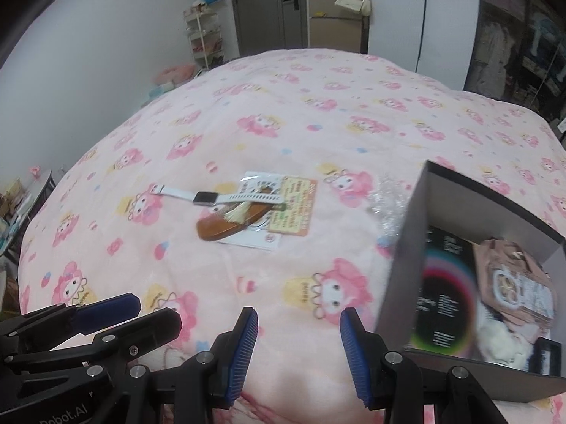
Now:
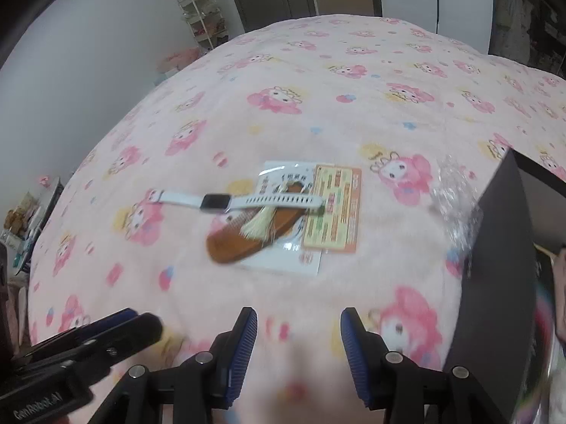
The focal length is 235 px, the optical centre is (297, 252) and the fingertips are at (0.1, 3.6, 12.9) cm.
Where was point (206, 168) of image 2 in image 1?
[200, 172]
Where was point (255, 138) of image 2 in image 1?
[239, 153]
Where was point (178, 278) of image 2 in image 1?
[171, 250]
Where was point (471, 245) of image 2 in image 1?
[399, 234]
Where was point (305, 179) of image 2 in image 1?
[274, 185]
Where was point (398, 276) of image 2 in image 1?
[336, 251]
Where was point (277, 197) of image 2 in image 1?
[253, 195]
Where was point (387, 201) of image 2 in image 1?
[334, 203]
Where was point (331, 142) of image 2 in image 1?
[297, 161]
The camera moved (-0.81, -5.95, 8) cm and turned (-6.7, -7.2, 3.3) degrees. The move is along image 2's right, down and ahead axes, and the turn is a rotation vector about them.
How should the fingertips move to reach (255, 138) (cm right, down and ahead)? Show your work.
Same point in image 1: (239, 153)
Lens distortion: noticeable, but triangulation still works here
With the camera's turn undone = (239, 153) rotated by (6.7, 7.2, -3.3) degrees = (261, 125)
Parallax in y = 125 - 138 = -13 px
Pixels from centre = 125 - 252 = -127 px
Depth = (focal length · move down - pixels from centre · move ahead) / parallax = (235 · (-5.95) - (-127) · 8) / (-13) = (-1398.25 - (-1016)) / (-13) = -382.25 / (-13) = 29.4 cm
Right of the camera ≈ -5.9 cm
Down from the camera ≈ -15.7 cm
Offset = (right, down, depth) - fingertips = (-5.9, -15.7, 29.4) - (0.1, 3.6, 12.9) = (-6.0, -19.3, 16.5) cm
Between the fingers? no
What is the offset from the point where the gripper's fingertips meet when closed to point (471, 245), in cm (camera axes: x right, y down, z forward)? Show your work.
Same point in image 1: (399, 234)
Lens distortion: noticeable, but triangulation still works here
With the camera's turn undone = (399, 234) rotated by (6.7, 7.2, -3.3) degrees = (436, 196)
Parallax in y = 196 - 245 = -49 px
Pixels from centre = 196 - 252 = -56 px
Depth = (focal length · move down - pixels from centre · move ahead) / parallax = (235 · (-5.95) - (-56) · 8) / (-49) = (-1398.25 - (-448)) / (-49) = -950.25 / (-49) = 19.4 cm
Right of the camera ≈ 18.0 cm
Down from the camera ≈ -0.7 cm
Offset = (right, down, depth) - fingertips = (18.0, -0.7, 19.4) - (0.1, 3.6, 12.9) = (17.9, -4.3, 6.5) cm
Between the fingers? no
